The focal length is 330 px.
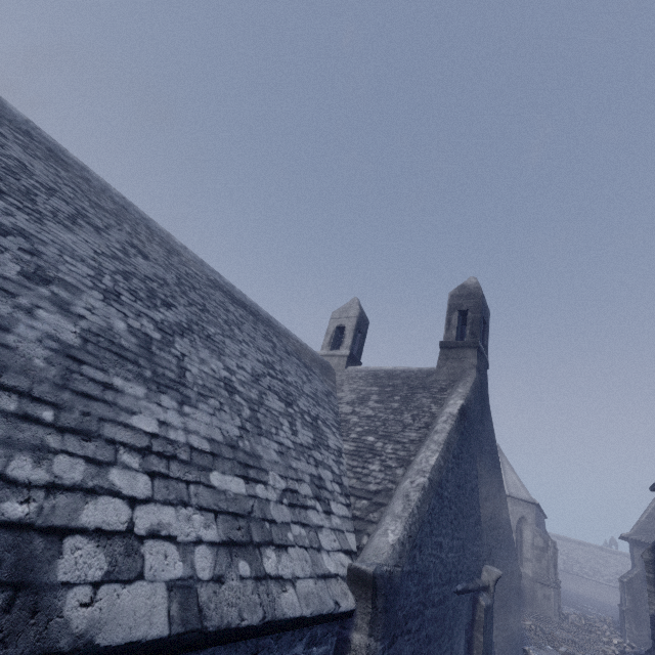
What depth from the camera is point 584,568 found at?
6197cm

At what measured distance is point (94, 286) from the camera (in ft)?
14.4

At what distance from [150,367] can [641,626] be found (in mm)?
38988

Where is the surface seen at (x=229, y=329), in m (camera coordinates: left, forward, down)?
(2.23, 7.46, 0.03)

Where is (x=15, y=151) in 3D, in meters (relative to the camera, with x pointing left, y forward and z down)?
(5.39, 5.66, -3.03)

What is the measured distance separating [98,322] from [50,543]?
8.38 feet

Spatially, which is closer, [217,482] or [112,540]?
[112,540]

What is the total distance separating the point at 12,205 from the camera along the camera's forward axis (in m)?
4.29

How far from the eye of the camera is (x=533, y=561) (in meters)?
25.3

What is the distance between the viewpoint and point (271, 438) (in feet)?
17.5

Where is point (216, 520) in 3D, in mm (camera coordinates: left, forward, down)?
(1094, 3227, 1901)

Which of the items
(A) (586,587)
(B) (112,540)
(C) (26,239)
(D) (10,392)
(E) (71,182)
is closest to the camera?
(B) (112,540)

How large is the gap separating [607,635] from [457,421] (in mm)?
29324

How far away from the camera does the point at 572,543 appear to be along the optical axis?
6750 cm

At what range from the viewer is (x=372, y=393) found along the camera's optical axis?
11.0m

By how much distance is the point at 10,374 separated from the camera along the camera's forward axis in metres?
2.61

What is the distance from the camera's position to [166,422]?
364 centimetres

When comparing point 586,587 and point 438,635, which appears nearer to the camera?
point 438,635

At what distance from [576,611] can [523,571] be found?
1804cm

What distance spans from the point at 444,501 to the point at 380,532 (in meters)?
2.34

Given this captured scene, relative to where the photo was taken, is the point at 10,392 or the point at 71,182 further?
the point at 71,182

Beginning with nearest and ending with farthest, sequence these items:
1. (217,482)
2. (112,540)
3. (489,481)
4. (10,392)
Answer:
1. (112,540)
2. (10,392)
3. (217,482)
4. (489,481)

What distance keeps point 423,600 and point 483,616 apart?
505cm
